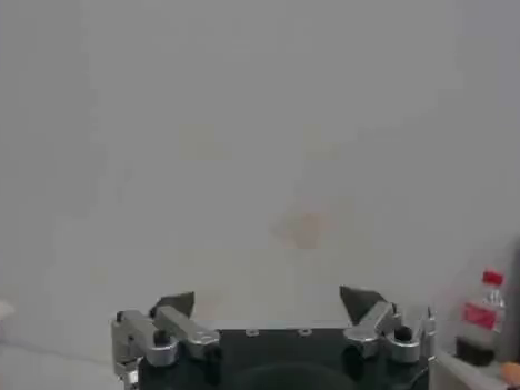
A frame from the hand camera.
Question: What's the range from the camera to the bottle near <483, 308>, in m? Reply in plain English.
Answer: Along the camera's viewing axis, the bottle near <483, 308> is 0.624 m out.

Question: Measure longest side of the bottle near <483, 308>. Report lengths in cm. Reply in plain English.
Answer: The physical length of the bottle near <483, 308> comes to roughly 16.5 cm.

